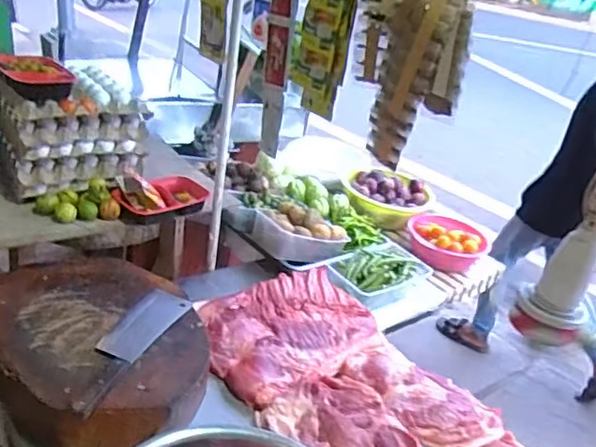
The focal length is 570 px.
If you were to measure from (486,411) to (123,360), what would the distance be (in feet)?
2.24

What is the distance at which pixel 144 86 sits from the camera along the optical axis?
277.5 centimetres

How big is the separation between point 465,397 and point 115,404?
2.140 feet

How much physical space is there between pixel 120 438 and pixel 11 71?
850 mm

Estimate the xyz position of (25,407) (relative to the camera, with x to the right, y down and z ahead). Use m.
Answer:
(-0.434, 0.292, 0.856)

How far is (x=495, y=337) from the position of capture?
2557 mm

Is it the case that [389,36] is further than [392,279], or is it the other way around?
[392,279]

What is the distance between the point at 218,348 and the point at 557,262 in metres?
0.66

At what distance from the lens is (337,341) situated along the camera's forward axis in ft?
3.88

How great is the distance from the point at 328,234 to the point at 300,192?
0.32m

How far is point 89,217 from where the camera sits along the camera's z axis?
1.24m

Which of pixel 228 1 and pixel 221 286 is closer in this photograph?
pixel 228 1

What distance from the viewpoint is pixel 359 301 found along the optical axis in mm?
1301

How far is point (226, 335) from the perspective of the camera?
3.732ft

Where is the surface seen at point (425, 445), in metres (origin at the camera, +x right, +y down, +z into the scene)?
(0.231, 0.404, 1.011)

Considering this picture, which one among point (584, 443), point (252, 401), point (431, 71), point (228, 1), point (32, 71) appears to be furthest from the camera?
point (584, 443)

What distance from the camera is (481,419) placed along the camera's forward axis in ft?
3.42

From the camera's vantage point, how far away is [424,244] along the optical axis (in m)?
1.63

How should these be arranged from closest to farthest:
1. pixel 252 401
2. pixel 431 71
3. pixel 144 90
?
pixel 431 71, pixel 252 401, pixel 144 90

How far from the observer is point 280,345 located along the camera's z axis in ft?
3.75

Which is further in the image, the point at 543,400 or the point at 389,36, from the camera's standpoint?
the point at 543,400

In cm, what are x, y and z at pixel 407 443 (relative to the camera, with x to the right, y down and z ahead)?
(18.4, 36.9, 93.1)

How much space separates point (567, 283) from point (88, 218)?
957 mm
